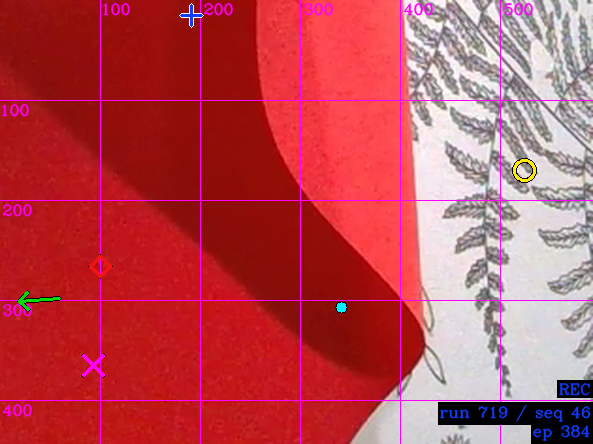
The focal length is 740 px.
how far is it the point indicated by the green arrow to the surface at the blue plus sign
approx. 40 millimetres

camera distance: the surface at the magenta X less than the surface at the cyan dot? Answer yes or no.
yes

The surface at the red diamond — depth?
approx. 85 millimetres

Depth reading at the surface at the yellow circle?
approx. 134 millimetres

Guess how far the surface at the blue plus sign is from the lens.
approx. 90 millimetres

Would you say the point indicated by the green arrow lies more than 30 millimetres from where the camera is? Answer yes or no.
yes

